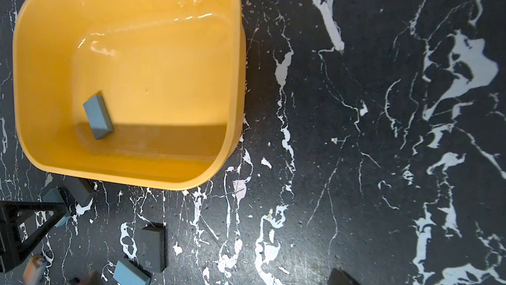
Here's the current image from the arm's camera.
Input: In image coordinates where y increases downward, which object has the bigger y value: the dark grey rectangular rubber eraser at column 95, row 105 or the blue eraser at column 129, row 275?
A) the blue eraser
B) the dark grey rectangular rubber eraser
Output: A
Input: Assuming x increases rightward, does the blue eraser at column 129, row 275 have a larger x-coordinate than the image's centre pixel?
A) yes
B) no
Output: B
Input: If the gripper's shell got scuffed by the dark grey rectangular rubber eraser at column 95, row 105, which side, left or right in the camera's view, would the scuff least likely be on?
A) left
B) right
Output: B
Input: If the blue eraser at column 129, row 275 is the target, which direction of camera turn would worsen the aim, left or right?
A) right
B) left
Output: A
